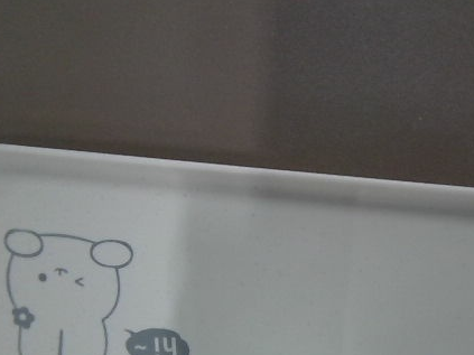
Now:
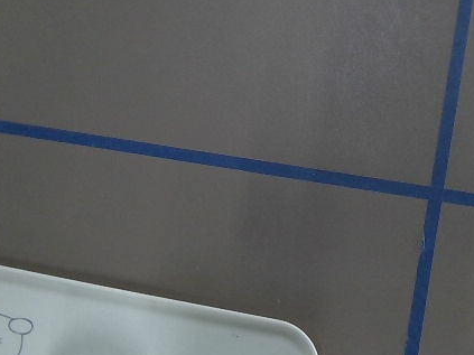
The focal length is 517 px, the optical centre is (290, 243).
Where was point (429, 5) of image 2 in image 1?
out of view
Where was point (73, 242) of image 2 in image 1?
[179, 96]
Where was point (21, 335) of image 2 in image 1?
[116, 269]
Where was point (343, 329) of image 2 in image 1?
out of view
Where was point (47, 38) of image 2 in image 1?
out of view
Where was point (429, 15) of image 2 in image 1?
out of view
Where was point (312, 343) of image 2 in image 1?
out of view
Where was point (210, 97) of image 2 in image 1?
out of view
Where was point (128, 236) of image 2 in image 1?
[279, 73]
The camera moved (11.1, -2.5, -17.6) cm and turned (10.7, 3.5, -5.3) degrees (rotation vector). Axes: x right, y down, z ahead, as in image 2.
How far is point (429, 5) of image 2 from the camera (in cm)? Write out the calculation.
Match in image 1: out of view, so can't triangulate
Estimated depth ≈ 40.2 cm
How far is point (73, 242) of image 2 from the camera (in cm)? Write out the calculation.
Match in image 1: (179, 96)
Lens distortion: small
Without the rotation = (179, 96) rotated by (-10.7, -3.5, 5.3) degrees = (160, 184)
Shift in x = 160 − 73 = 87 px
Pixels from centre = 160 − 290 = -130 px
Depth = (focal length × move right − pixels from centre × move ahead) ÷ shift = (517 × 11.1 − (-130) × (-17.6)) ÷ 87 = (5738.7 − 2288) ÷ 87 = 3450.7 ÷ 87 = 39.7 cm
